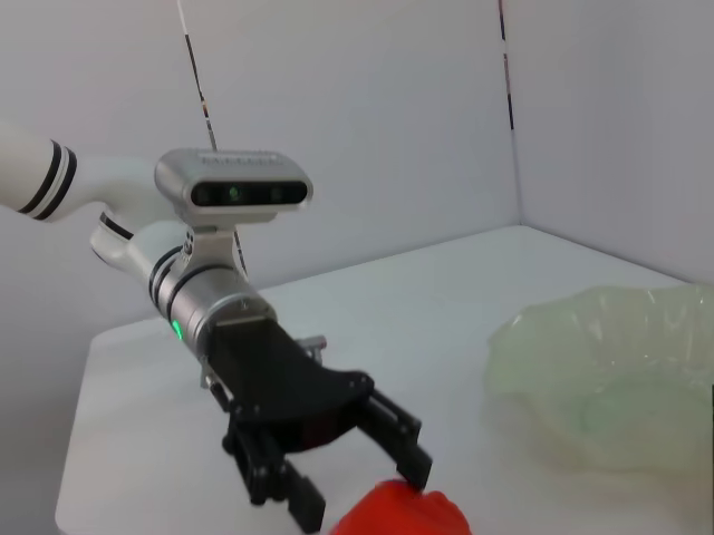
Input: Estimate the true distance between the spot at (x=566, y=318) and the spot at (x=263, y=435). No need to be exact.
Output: 31 centimeters or so.
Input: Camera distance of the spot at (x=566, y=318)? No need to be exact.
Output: I'd estimate 54 centimeters.
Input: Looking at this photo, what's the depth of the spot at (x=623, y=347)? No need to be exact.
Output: Maybe 54 centimeters.
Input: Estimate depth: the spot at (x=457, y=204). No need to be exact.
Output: Depth: 95 centimeters.
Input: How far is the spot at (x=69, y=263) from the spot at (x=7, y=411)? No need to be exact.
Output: Around 21 centimeters.
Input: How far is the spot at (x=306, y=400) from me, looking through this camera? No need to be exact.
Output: Maybe 33 centimeters.
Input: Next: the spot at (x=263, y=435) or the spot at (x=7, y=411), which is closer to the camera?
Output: The spot at (x=263, y=435), by the look of it.
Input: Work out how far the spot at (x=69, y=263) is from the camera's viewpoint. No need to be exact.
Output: It's roughly 81 centimeters from the lens.
